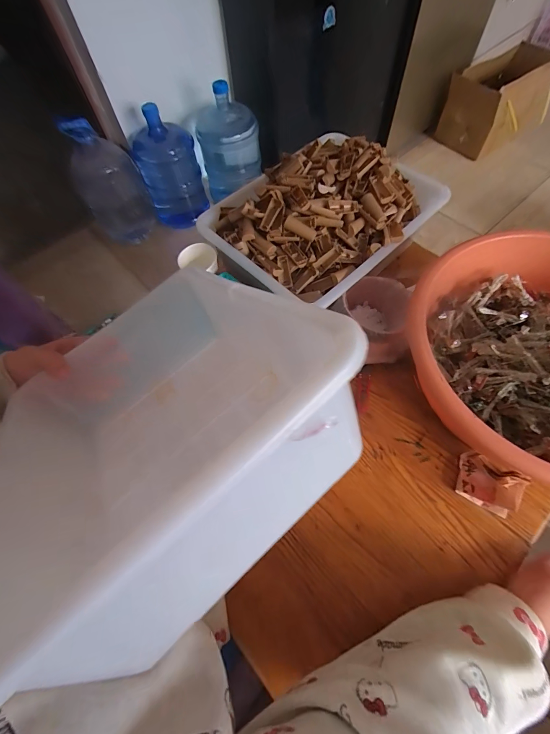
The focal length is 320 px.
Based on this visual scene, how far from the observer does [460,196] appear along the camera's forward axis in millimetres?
1464

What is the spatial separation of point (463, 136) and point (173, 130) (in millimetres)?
1360

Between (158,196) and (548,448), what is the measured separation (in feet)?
5.21

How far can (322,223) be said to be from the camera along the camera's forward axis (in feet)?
1.60

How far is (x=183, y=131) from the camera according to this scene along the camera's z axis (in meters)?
1.24

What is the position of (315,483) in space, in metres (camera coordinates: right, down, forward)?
(0.027, 0.076, 0.206)

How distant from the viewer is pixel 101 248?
1.34m

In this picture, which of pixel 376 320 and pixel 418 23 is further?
pixel 418 23

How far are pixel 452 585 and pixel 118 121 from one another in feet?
5.92

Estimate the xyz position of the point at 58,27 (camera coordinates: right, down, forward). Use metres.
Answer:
(-0.741, -1.162, 1.087)

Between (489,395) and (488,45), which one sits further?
(488,45)

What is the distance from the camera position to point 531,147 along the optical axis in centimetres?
150.8

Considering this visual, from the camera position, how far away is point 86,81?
1255mm

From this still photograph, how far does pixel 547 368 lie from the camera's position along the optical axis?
422 mm

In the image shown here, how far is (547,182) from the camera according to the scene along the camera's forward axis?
1.51 meters

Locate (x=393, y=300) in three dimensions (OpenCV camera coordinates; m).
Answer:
(0.196, -0.110, 0.525)

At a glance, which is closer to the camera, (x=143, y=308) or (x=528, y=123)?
(x=143, y=308)

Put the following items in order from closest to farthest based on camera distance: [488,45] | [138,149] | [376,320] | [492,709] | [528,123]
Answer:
1. [492,709]
2. [376,320]
3. [138,149]
4. [528,123]
5. [488,45]

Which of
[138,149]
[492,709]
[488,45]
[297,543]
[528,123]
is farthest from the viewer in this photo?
[488,45]

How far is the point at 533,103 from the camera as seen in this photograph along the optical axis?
141.9cm

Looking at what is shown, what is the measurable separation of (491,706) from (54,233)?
229.4cm

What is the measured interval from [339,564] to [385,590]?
6.0cm

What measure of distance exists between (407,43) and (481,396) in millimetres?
1656
